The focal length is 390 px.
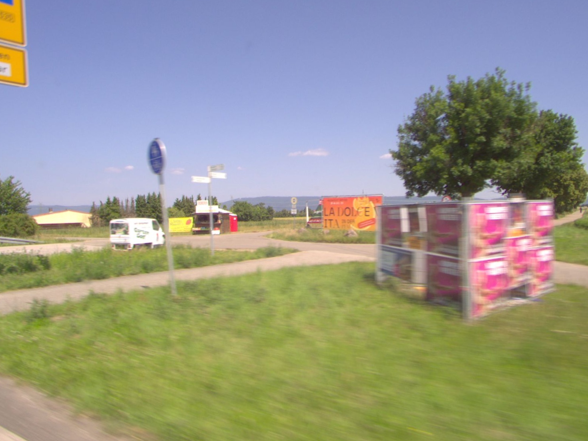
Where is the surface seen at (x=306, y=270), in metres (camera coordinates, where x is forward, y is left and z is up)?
(10.78, -0.35, -1.32)

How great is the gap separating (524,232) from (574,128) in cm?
4603

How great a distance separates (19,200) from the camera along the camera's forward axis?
36.1 meters

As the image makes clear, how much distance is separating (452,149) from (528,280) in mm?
23313

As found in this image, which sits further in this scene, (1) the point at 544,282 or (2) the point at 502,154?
(2) the point at 502,154

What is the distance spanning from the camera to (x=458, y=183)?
30770 mm

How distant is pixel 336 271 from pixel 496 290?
4.88 m

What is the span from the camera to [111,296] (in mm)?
6799

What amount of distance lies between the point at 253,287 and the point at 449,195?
29.2m

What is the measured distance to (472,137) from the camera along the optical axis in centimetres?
2643

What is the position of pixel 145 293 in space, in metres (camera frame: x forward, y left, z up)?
(7.31, 2.79, -1.32)

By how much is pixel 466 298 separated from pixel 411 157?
26.3 metres

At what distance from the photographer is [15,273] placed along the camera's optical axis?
1053 cm

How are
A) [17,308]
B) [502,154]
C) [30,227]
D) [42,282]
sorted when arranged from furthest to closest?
[30,227] > [502,154] > [42,282] > [17,308]

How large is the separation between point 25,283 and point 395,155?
28.0 m

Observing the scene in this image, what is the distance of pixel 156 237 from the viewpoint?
17853 mm

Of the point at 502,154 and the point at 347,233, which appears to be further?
the point at 502,154

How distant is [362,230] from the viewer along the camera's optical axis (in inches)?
1135

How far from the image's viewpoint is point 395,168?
3161 centimetres

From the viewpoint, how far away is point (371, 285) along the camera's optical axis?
8.78 metres

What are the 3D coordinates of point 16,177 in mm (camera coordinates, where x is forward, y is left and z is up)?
(35690, 25657, 3819)

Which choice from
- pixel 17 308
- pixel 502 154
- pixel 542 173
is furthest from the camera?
pixel 542 173
